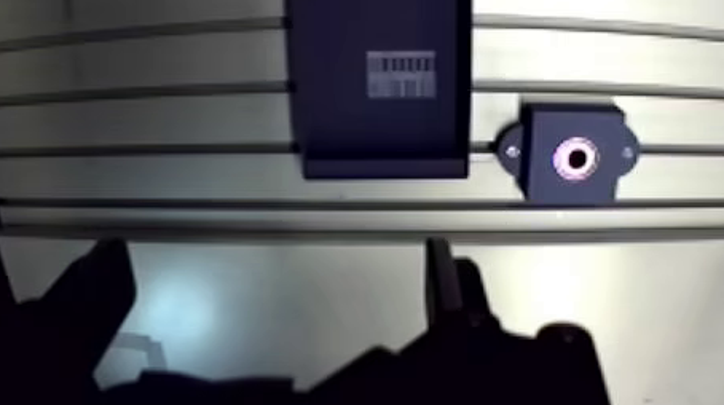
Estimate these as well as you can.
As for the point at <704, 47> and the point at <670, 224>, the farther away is the point at <670, 224>.
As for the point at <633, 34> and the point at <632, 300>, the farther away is the point at <632, 300>.
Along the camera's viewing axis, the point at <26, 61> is 46.4cm out.
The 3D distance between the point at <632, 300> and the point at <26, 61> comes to 58.0cm.
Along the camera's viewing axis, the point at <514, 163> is 46.7cm out.
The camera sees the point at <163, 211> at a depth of 51.5cm.
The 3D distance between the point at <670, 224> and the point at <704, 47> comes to 15.9cm.
